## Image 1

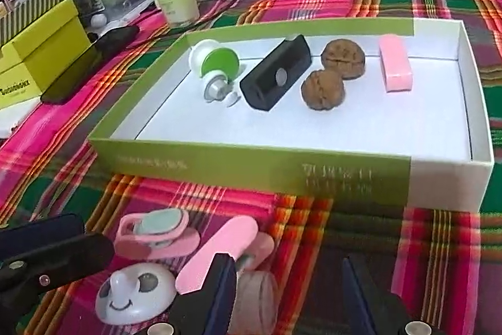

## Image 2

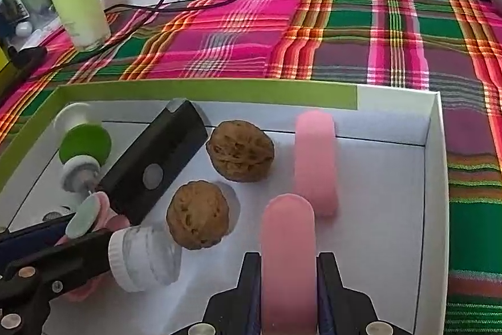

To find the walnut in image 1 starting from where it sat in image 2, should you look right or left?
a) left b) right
b
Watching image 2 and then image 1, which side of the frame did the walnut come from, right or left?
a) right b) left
b
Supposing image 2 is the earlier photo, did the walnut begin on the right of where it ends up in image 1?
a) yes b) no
b
